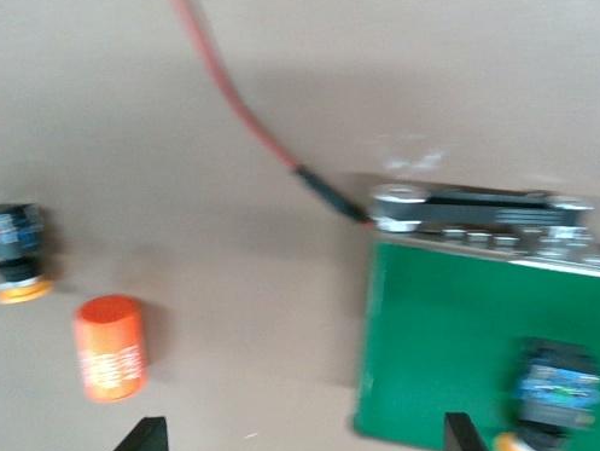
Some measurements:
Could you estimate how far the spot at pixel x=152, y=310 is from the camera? About 41.7 centimeters.
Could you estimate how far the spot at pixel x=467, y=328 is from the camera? About 26.9 centimeters.
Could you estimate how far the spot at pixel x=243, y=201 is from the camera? About 35.4 centimeters.
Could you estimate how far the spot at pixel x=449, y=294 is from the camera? About 26.4 centimeters.
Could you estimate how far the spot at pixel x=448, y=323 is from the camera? About 27.2 centimeters.
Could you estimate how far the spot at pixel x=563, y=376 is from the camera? About 24.9 centimeters.
